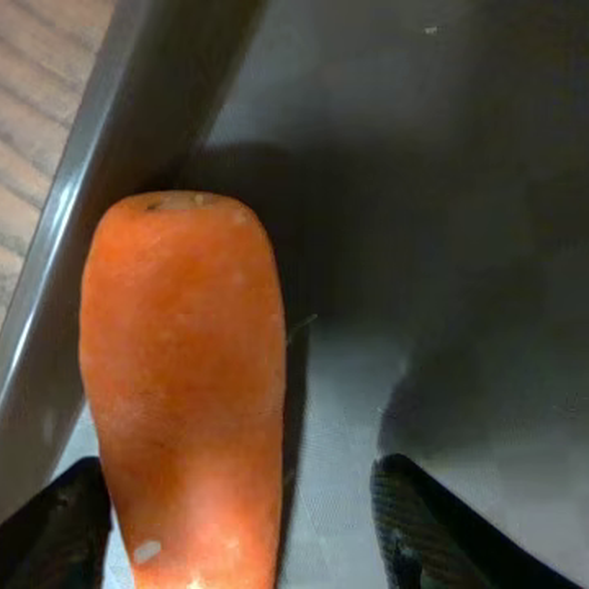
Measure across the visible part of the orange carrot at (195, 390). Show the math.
Real size ≈ 2.9 cm
Edge pixels: (85, 390), (283, 390)
Size in the image = 283 - 85 = 198 px
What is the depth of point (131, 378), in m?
0.073
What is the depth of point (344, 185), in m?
0.086
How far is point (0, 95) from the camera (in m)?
0.088
